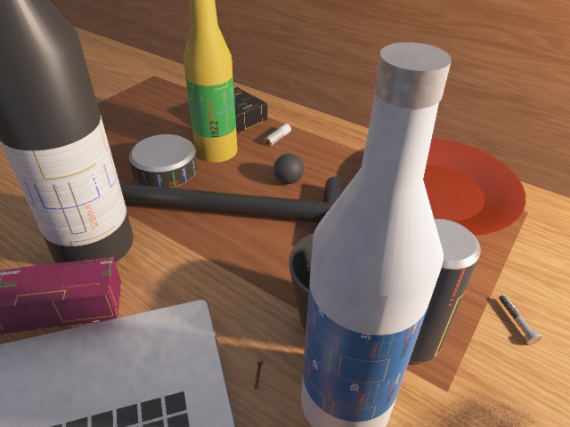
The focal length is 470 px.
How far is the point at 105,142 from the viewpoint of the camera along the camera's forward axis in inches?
17.81

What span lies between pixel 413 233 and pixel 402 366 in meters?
0.117

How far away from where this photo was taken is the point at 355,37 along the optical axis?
0.926m

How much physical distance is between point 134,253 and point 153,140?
0.177m

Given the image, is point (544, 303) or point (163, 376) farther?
point (544, 303)

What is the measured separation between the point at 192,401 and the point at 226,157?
1.176ft

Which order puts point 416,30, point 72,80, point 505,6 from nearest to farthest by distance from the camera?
1. point 72,80
2. point 505,6
3. point 416,30

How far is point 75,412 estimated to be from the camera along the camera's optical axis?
0.378 meters

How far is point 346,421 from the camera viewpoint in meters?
0.348

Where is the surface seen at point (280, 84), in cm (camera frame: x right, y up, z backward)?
(-0.9, 29.9, -110.0)

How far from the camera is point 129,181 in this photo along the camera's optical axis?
624mm

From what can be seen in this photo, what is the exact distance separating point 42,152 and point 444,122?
2.418 ft

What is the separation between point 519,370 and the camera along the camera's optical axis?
425 millimetres

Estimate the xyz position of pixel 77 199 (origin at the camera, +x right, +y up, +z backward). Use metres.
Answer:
(-0.195, 0.013, -0.444)

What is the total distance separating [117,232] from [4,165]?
0.879ft

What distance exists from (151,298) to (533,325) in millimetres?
379

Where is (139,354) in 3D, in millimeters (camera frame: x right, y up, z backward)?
(-129, -125, -418)

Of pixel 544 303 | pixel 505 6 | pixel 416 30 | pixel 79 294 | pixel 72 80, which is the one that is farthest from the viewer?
pixel 416 30

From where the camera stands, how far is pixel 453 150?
660 millimetres

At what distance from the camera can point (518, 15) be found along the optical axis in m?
0.744

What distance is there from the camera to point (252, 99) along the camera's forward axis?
735 millimetres

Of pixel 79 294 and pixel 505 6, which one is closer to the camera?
pixel 79 294

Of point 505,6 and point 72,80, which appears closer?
point 72,80
